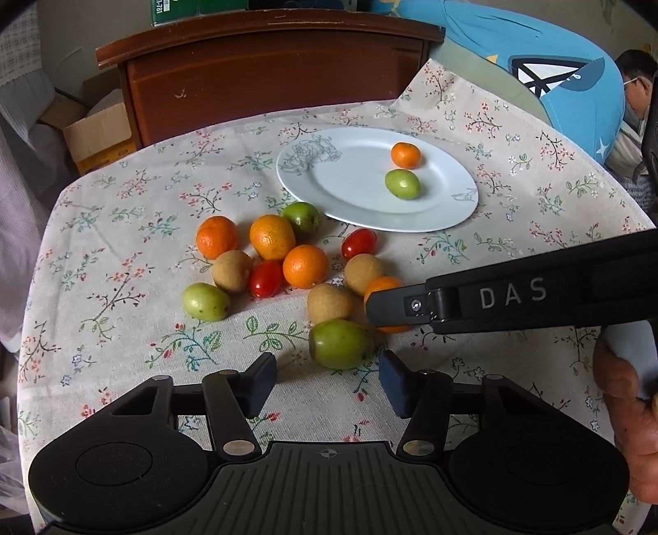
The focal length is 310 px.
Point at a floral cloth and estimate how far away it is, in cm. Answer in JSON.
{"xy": [108, 324], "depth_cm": 17.7}
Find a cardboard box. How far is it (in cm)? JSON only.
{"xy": [99, 138], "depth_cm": 35.9}
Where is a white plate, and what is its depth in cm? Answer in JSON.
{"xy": [337, 170], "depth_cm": 30.2}
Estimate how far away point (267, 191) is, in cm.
27.6
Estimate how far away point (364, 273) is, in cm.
19.2
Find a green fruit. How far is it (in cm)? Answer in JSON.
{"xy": [339, 344], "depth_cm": 15.5}
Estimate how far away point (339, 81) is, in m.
0.382
